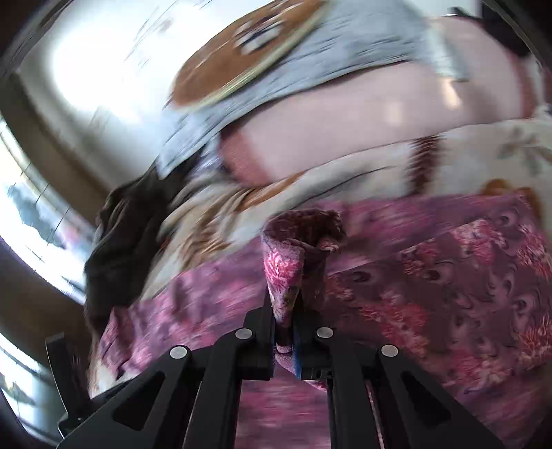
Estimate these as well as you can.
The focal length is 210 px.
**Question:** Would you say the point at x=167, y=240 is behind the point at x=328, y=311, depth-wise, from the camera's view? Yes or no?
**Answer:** yes

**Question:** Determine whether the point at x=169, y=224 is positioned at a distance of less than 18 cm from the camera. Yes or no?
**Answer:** no

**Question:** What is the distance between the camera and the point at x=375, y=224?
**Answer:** 19.8 cm

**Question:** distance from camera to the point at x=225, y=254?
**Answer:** 31.5 cm

